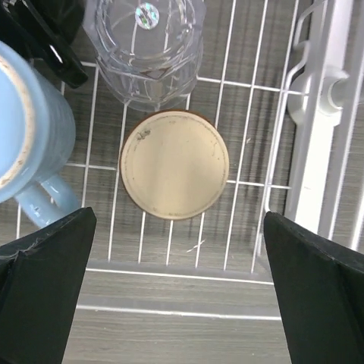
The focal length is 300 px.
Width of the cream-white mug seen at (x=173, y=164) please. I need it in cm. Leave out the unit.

6.4

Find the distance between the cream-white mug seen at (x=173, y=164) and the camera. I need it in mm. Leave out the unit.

173

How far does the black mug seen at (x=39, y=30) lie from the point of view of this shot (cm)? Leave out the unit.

17.6

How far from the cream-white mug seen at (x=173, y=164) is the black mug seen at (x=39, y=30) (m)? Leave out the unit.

0.115

